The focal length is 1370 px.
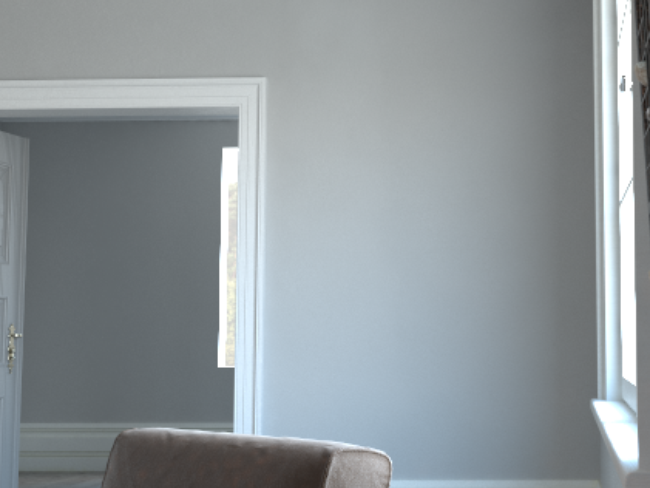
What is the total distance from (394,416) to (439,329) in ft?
1.44

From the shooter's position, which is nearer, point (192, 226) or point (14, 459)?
point (14, 459)

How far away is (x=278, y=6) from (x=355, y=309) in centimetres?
147

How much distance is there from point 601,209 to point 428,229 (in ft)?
5.01

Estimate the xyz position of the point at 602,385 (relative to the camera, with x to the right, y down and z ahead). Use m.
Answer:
(0.99, 0.50, 4.82)

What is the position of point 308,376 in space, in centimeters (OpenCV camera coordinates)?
(-7, 60, 635)

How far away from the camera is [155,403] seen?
10.6 m

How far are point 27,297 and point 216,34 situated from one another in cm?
484

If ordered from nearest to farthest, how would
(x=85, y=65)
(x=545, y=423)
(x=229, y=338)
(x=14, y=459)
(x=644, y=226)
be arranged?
(x=644, y=226)
(x=545, y=423)
(x=85, y=65)
(x=14, y=459)
(x=229, y=338)

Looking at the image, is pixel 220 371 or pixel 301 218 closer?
pixel 301 218

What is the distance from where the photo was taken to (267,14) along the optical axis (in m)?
6.50

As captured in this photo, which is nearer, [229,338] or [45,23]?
[45,23]

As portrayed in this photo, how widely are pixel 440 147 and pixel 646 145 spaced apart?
469 cm

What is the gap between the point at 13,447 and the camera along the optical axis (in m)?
7.49

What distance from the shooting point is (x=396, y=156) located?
250 inches

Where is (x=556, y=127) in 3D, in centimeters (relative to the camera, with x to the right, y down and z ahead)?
(106, -54, 623)

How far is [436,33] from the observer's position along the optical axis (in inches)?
250

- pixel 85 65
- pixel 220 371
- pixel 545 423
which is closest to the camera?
pixel 545 423

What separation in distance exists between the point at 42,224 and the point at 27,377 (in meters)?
1.16

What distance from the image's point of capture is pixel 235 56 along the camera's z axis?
21.3ft

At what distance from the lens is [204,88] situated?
650cm

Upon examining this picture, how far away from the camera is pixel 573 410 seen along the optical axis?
6.13m

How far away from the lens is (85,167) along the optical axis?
35.5 ft
